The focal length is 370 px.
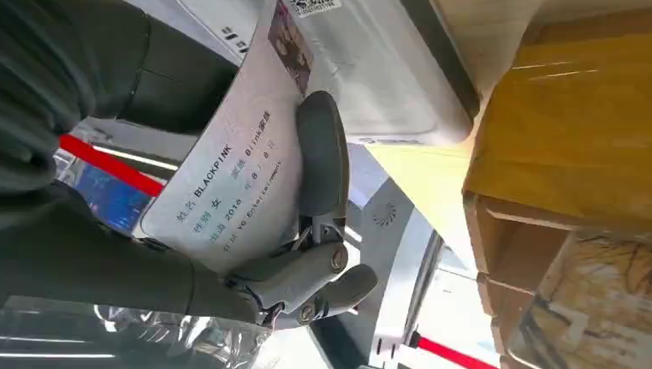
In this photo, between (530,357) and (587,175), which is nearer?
(530,357)

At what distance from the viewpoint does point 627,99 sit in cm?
9.6

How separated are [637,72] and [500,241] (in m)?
0.06

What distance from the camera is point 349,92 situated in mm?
153

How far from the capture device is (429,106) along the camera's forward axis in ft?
0.46

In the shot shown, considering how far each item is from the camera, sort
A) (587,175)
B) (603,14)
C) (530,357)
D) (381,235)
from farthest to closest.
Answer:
(381,235) > (603,14) > (587,175) > (530,357)

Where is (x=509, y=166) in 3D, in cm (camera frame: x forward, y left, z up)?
(10.4, -5.1, 0.5)

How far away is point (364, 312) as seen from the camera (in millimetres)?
1183

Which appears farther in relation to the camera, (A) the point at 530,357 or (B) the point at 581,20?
(B) the point at 581,20

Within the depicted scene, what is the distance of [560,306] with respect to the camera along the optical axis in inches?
2.94

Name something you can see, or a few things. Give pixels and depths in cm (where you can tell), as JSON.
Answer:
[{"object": "white sensor", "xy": [360, 57], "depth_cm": 13.0}, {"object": "white card", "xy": [233, 176]}]

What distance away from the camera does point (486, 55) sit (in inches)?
5.65

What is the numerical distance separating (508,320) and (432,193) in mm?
159

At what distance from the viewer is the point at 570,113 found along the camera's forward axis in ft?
0.34

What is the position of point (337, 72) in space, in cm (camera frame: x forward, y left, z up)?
(14.3, -0.4, 4.4)

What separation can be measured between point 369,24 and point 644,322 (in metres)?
0.10

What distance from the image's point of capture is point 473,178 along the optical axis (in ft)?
0.35

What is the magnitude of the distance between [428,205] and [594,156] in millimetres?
237
